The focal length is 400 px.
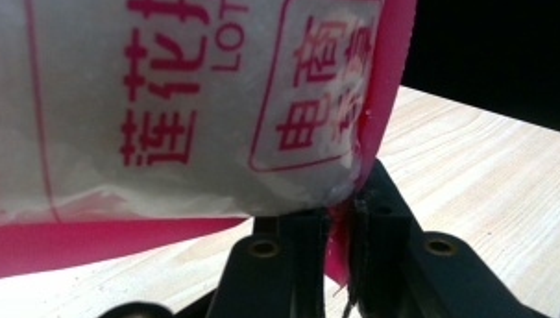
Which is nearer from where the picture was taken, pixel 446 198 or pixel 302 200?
pixel 302 200

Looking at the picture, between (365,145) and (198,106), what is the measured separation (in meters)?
0.038

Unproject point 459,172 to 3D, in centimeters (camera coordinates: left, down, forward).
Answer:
(-11.6, 0.9, 25.6)

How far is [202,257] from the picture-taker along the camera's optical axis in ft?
0.647

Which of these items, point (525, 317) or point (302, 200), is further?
point (302, 200)

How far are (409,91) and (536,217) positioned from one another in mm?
200

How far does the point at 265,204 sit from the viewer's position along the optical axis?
0.256 ft

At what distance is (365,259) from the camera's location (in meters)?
0.078

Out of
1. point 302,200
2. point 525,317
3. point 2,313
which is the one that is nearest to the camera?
point 525,317

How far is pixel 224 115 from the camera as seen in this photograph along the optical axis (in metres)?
0.063

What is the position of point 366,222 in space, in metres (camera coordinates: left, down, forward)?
(-0.017, 0.012, 0.076)

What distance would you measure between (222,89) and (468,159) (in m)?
0.251

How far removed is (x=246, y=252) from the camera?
2.85 inches

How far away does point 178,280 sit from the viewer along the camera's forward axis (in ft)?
0.609

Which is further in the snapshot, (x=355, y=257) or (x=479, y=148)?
(x=479, y=148)

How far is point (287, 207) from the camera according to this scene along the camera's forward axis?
8.1 centimetres

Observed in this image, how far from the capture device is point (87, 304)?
0.177 meters

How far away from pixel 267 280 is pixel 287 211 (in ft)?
0.061

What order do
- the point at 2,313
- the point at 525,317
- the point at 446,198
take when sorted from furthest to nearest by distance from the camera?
1. the point at 446,198
2. the point at 2,313
3. the point at 525,317

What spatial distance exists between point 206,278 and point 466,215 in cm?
14.3

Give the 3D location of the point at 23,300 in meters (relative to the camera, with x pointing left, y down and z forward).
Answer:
(0.113, 0.062, 0.181)

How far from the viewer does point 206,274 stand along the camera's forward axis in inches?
7.39

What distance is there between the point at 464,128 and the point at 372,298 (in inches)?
10.67
